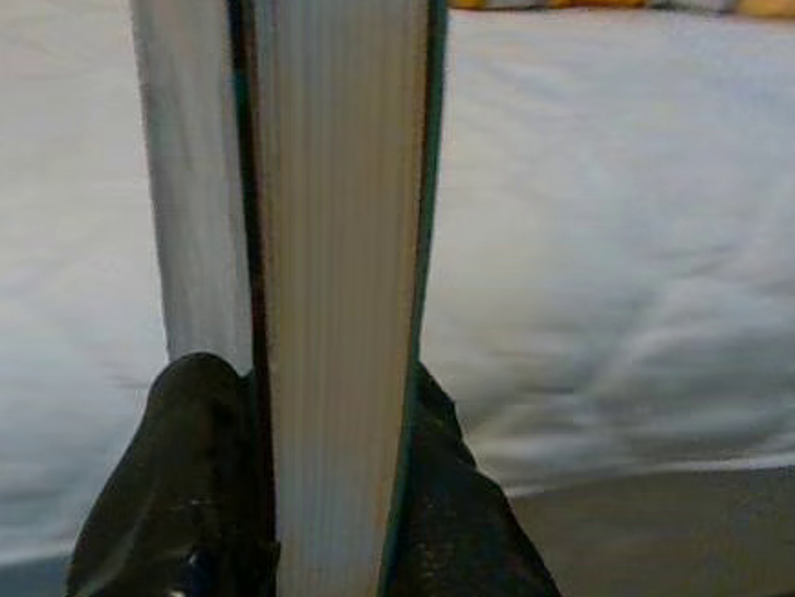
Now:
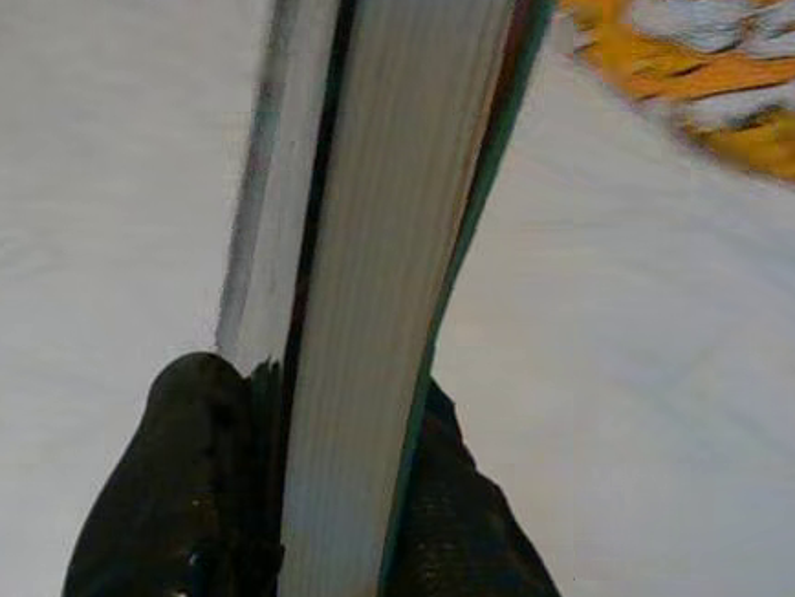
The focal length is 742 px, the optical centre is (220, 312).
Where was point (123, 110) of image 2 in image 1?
out of view
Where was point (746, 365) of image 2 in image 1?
hidden
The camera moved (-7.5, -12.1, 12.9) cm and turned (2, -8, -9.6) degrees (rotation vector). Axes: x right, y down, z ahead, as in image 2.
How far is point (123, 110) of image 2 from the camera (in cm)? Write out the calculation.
Same point in image 1: out of view, so can't triangulate
Estimated depth: about 61.4 cm
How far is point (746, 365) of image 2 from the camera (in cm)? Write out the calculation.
Same point in image 1: hidden, so can't triangulate
Estimated depth: about 36.7 cm
